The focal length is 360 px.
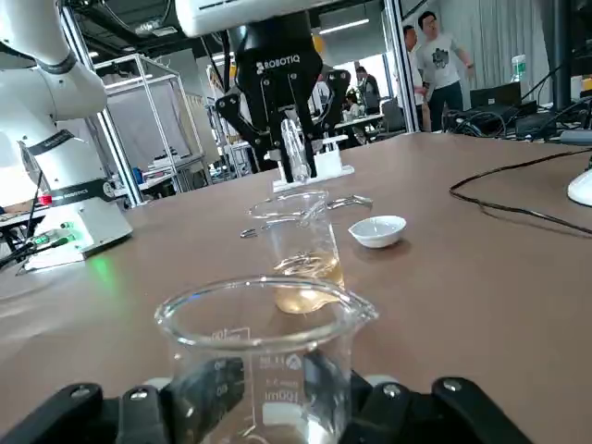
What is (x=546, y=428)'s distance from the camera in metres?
0.175

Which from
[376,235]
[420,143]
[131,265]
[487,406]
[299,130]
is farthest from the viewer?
[420,143]

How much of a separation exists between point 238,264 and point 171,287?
0.094 m

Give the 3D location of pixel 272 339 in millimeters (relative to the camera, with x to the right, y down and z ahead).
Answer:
(-8, 38, 116)

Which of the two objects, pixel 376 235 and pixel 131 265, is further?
pixel 131 265

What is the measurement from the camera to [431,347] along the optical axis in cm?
24.9

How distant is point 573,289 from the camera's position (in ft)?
0.890

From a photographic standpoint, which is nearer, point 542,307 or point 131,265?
point 542,307

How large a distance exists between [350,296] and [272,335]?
4.4 centimetres

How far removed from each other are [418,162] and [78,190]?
772 millimetres

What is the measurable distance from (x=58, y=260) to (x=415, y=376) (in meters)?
0.789

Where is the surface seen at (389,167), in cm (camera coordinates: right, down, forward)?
(23.0, -13.8, 88.9)

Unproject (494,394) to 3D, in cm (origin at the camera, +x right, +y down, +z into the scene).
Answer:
(11.1, 9.6, 20.0)

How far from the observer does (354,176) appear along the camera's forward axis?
0.898 m

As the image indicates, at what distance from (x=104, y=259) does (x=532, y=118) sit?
3.551 ft

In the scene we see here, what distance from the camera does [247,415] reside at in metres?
0.115

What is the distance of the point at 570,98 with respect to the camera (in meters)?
0.983

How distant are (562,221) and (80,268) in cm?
77.2

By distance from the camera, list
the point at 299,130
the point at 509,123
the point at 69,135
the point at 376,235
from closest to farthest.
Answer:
the point at 299,130, the point at 376,235, the point at 69,135, the point at 509,123

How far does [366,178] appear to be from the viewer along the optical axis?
32.65 inches

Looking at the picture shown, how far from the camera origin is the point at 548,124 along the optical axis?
0.849 metres

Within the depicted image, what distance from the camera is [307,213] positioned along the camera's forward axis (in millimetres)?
312

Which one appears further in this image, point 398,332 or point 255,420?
point 398,332
